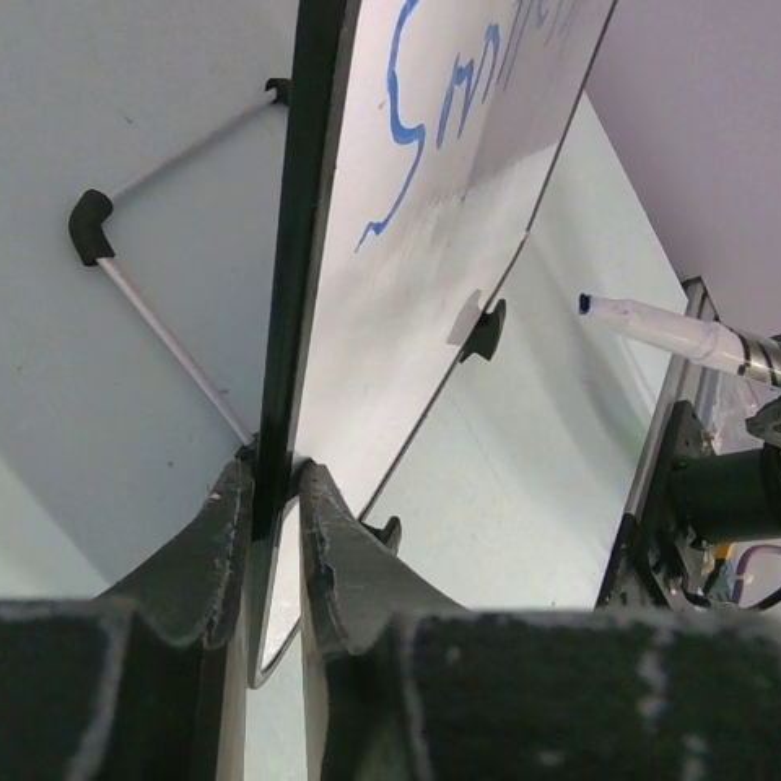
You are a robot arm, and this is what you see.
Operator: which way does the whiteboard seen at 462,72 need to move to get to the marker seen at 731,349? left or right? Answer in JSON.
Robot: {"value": "right"}
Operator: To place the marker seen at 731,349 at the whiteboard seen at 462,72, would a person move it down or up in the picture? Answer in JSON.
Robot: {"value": "up"}
